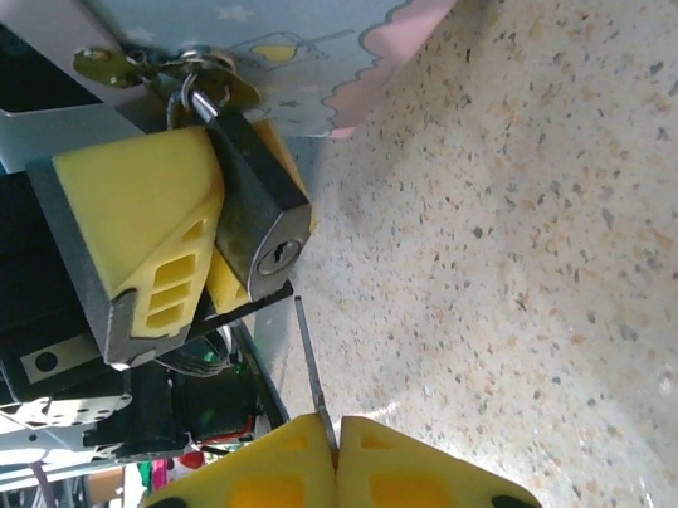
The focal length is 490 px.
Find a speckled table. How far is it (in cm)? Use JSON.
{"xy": [530, 206], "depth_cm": 11.7}
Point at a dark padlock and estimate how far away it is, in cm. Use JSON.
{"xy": [255, 206], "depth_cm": 9.6}
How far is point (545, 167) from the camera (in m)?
0.111
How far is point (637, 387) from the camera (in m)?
0.094
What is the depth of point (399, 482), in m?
0.072
